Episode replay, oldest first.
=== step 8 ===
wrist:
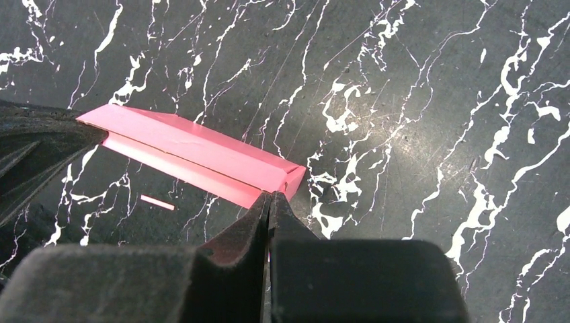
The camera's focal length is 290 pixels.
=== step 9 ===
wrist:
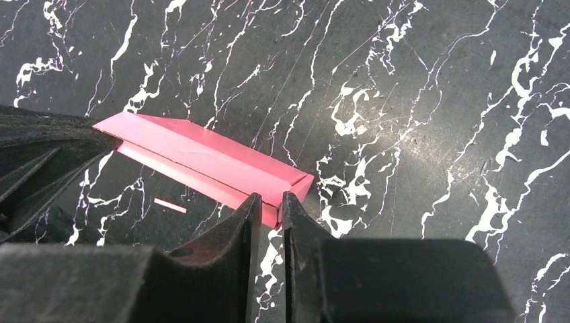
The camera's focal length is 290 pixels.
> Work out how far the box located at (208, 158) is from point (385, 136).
13.9 cm
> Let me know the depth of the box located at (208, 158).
17.9 cm
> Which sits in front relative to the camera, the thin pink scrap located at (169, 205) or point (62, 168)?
Point (62, 168)
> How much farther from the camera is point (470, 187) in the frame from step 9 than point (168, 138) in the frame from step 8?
4.1 cm
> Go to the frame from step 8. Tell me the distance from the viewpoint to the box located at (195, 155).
17.7 cm
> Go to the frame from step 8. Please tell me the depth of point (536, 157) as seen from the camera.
21.3 cm
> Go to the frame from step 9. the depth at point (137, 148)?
18.1 cm
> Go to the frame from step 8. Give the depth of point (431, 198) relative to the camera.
22.9 cm
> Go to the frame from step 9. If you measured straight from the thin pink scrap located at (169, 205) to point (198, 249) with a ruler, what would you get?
22.5 cm
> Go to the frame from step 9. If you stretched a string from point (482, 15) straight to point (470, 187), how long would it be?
12.8 cm
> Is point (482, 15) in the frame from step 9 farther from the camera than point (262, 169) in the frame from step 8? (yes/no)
Yes
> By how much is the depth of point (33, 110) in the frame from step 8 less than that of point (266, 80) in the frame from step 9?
9.5 cm
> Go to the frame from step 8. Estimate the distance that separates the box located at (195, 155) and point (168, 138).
2.1 cm
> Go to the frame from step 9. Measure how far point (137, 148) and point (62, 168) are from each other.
4.3 cm
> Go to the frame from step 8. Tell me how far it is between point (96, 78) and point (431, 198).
31.8 cm
